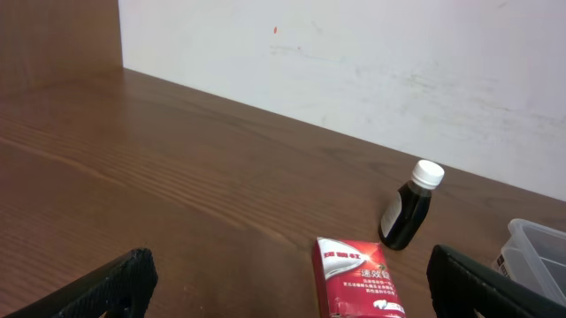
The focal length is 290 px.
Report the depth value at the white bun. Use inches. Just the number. white bun not visible
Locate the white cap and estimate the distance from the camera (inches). (428, 174), 12.1 inches
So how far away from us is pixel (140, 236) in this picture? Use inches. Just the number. 11.6
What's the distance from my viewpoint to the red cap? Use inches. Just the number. not in frame
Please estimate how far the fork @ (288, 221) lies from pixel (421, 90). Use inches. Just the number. no fork in view
